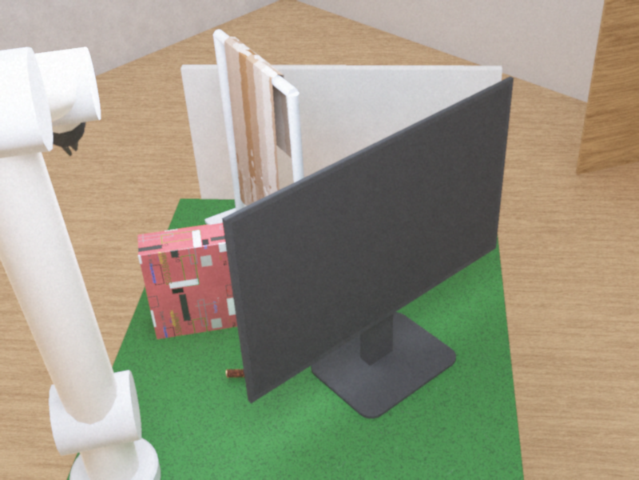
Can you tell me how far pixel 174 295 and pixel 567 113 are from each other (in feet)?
8.733

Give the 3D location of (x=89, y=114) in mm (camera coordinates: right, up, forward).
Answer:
(-319, 173, 1165)

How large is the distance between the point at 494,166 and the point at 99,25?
10.341ft

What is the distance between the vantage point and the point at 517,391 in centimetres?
245.0

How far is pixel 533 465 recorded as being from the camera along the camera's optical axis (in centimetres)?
224.4

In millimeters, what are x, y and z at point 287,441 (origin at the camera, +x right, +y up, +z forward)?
(-52, -325, 1364)

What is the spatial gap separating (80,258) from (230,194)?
1.107m

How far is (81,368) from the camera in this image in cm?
107.9

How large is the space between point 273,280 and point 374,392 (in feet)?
1.146

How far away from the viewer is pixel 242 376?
4.797 feet

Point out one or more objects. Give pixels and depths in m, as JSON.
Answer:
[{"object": "box", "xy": [187, 280], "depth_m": 1.495}]

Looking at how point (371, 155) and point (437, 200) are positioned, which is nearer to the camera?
point (371, 155)

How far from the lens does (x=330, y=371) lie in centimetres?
146.7

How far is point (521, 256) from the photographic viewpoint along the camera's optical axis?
2938 millimetres

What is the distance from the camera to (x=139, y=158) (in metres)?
3.574

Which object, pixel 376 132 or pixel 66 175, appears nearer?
pixel 376 132

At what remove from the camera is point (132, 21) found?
423.4 centimetres

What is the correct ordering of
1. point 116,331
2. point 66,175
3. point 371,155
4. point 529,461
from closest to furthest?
point 371,155, point 529,461, point 116,331, point 66,175
